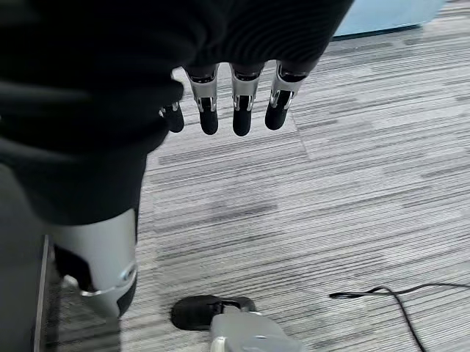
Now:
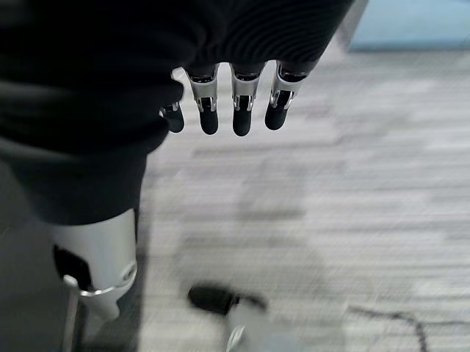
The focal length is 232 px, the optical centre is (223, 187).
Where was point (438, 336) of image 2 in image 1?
[413, 300]
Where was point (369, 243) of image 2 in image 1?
[339, 226]
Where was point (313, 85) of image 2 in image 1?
[267, 86]
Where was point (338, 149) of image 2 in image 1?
[298, 143]
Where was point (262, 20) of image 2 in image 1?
on the gripper
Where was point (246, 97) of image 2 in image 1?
on the gripper
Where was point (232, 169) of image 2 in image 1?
[200, 173]
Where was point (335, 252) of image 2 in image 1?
[309, 240]
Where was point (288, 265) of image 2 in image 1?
[268, 260]
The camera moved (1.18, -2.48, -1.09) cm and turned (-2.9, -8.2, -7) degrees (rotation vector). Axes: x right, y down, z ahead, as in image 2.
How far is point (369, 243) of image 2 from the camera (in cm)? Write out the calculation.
Match in image 1: (339, 226)
Lens distortion: small
Corrected for the turn = (339, 226) rotated by (2.9, 8.2, 7) degrees = (377, 234)
Parallax in y = 234 - 243 = -9 px, too small to triangulate
Depth ≈ 59.4 cm
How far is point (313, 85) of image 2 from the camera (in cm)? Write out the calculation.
Match in image 1: (267, 86)
Lens distortion: small
Corrected for the turn = (267, 86) rotated by (2.9, 8.2, 7) degrees = (318, 76)
Parallax in y = 76 - 85 = -9 px, too small to triangulate
Depth ≈ 75.5 cm
